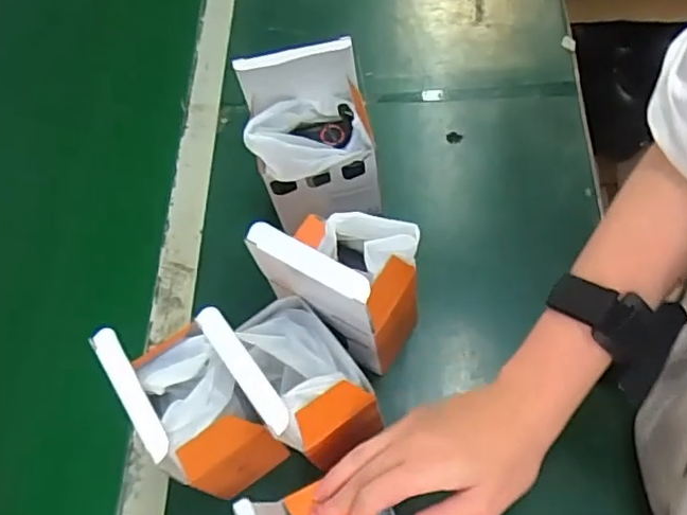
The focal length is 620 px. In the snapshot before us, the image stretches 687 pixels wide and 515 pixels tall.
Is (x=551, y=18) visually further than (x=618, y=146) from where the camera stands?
No

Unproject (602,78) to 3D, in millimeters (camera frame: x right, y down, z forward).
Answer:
(499, -344, 1174)

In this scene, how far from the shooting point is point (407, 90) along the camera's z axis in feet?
2.28

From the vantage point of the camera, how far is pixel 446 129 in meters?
0.66

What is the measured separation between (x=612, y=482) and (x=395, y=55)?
1.629 feet

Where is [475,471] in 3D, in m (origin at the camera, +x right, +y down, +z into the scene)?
(0.076, 0.122, 0.354)

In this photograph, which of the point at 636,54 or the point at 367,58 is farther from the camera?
the point at 636,54

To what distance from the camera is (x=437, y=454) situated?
1.172ft

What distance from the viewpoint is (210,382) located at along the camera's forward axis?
1.352 feet

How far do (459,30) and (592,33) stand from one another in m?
0.56

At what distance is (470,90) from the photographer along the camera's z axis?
685 mm

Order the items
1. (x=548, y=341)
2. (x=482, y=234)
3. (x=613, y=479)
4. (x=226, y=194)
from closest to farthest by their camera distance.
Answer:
1. (x=548, y=341)
2. (x=613, y=479)
3. (x=482, y=234)
4. (x=226, y=194)

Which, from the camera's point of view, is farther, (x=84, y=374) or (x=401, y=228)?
(x=84, y=374)

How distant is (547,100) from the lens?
668 mm

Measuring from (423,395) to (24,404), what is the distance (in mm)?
929

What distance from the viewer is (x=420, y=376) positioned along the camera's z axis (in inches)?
21.60

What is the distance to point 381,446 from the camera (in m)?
0.38

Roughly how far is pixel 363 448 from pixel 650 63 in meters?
1.06

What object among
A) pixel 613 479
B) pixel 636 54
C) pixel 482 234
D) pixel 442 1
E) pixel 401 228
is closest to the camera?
pixel 401 228

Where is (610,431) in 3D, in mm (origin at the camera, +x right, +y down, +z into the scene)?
(237, 155, 541)

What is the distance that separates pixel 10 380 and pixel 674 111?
1.19 m

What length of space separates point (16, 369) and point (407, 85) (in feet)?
2.97

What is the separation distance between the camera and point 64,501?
1.16 meters
